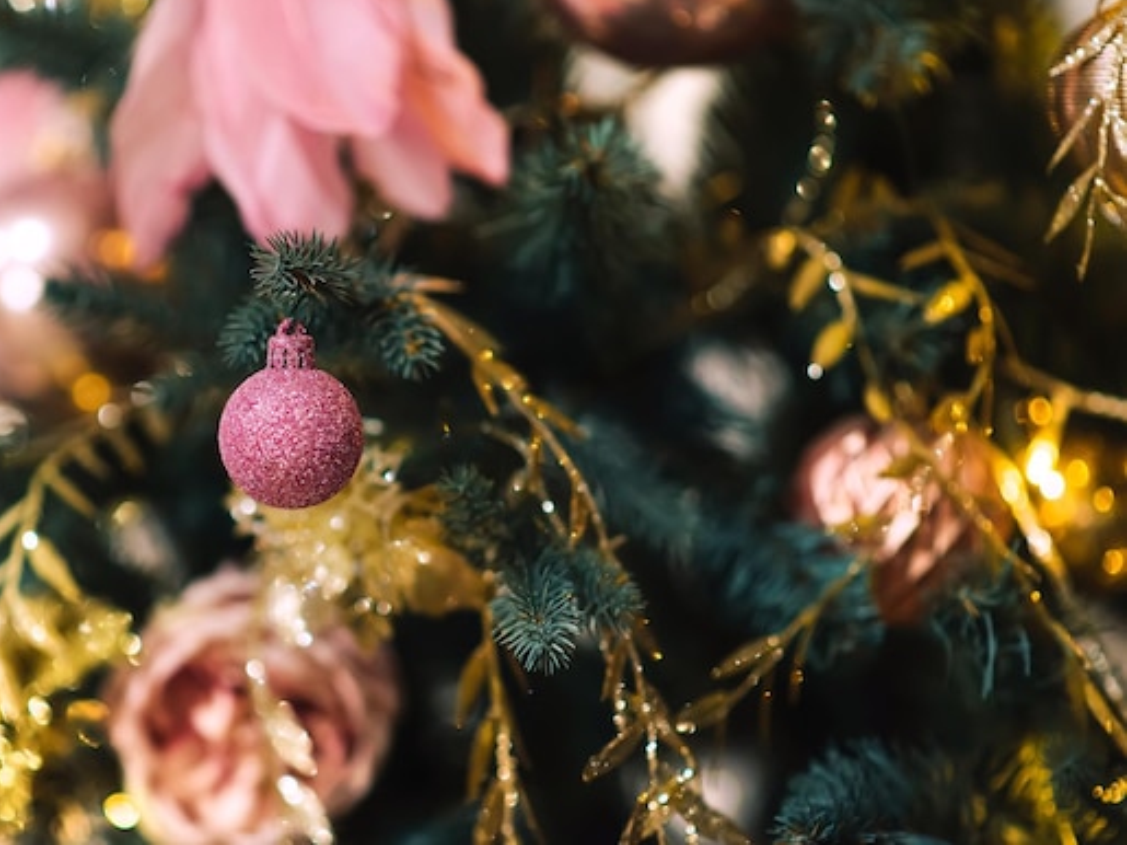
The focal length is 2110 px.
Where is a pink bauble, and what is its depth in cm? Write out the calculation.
Location: (14, 294)
Endpoints: (22, 406), (31, 178)
Apparent span = √((31 − 22)² + (406 − 178)²) = 228 px
Real span ≈ 8.2 cm
Distance from the camera = focal length × real span / apparent span = 2110 × 8.2 / 228 = 75.9 cm
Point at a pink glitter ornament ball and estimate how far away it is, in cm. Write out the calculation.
Location: (289, 427)
Endpoints: (289, 506), (292, 320)
Apparent span = √((292 − 289)² + (506 − 320)²) = 186 px
Real span ≈ 4.6 cm
Distance from the camera = focal length × real span / apparent span = 2110 × 4.6 / 186 = 52.2 cm
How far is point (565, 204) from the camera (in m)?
0.639
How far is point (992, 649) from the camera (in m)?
0.584
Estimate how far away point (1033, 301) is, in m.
0.714
